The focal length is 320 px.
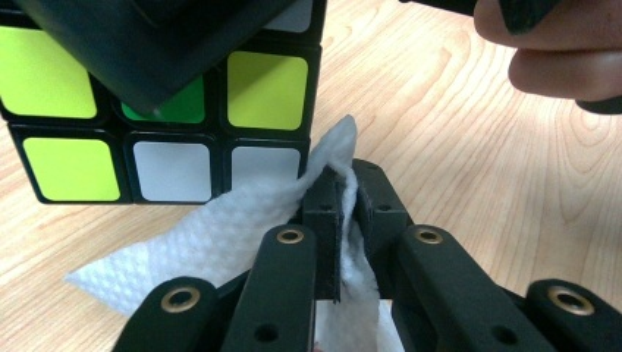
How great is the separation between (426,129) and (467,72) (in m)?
0.092

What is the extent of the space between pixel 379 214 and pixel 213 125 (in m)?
0.054

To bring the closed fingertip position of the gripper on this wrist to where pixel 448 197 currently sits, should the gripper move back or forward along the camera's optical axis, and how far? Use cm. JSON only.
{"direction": "forward", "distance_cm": 6.8}

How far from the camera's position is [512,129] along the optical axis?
221mm

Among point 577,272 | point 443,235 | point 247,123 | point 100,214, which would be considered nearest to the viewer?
point 443,235

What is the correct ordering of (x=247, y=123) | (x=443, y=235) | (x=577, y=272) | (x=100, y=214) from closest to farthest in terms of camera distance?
(x=443, y=235), (x=247, y=123), (x=577, y=272), (x=100, y=214)

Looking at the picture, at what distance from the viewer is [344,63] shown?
0.916 feet

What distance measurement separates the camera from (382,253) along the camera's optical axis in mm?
78

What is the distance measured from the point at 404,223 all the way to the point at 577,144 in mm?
207

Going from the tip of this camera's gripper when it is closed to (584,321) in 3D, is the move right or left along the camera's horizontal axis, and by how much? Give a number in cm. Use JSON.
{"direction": "right", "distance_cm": 3.4}

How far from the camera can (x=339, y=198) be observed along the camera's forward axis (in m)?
0.093

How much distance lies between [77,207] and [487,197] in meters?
0.231

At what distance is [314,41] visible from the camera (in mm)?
84

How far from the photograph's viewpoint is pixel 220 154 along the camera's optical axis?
101mm

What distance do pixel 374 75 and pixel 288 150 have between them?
188mm

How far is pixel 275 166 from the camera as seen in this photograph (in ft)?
0.356

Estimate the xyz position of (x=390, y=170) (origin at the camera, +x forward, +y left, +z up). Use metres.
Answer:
(0.194, -0.049, 0.003)

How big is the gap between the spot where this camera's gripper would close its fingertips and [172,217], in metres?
0.103

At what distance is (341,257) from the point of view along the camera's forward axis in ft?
0.275

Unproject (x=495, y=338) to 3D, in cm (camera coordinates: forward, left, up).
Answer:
(4.6, -2.7, -2.4)

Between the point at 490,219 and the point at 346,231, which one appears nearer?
the point at 346,231

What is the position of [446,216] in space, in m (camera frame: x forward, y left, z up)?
(0.173, -0.074, -0.022)

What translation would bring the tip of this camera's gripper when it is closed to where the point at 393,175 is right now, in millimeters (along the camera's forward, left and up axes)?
(79, -40, 8)

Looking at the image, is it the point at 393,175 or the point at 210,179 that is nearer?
the point at 210,179

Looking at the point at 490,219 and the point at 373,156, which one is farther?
the point at 373,156

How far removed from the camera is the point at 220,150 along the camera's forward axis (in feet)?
0.329

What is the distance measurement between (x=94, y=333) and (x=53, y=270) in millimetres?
43
